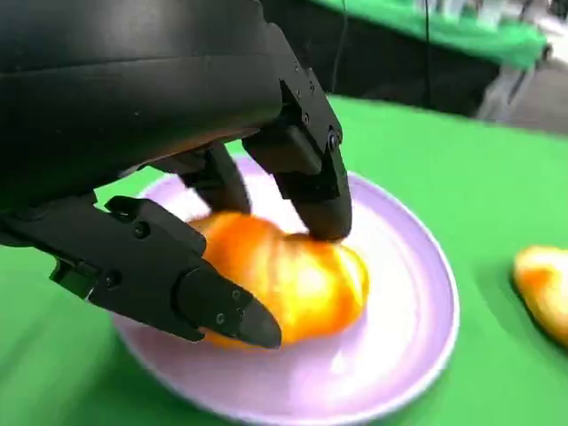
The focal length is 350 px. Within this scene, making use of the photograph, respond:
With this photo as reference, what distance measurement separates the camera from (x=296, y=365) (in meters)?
0.17

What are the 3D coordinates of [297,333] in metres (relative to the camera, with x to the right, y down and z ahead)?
(0.004, 0.051, 0.150)

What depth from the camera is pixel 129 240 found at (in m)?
0.08

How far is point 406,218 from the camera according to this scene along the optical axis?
9.95 inches

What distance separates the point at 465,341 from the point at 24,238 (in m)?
0.21

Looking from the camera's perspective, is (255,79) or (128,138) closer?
(128,138)

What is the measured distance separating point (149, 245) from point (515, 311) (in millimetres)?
237

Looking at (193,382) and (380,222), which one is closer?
(193,382)

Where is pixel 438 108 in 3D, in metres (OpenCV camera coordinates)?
(0.361, -0.255, 0.837)

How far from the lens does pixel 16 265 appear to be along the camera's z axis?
0.19 meters

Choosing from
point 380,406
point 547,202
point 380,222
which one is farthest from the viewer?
point 547,202

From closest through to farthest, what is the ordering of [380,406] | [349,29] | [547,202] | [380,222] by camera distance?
1. [380,406]
2. [380,222]
3. [547,202]
4. [349,29]

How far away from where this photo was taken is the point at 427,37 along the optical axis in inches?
29.51

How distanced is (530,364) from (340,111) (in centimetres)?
33.6

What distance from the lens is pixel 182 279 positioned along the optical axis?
9.3 cm

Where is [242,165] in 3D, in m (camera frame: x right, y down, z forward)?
(-0.036, -0.038, 0.273)

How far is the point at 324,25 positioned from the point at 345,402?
764mm

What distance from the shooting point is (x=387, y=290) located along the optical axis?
21.5 centimetres

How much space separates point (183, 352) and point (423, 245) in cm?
16.3

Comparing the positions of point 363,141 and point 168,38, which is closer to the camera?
point 168,38

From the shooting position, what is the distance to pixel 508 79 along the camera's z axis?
79.3 cm

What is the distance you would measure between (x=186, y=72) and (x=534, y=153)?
19.90 inches

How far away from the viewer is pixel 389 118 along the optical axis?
0.45 metres
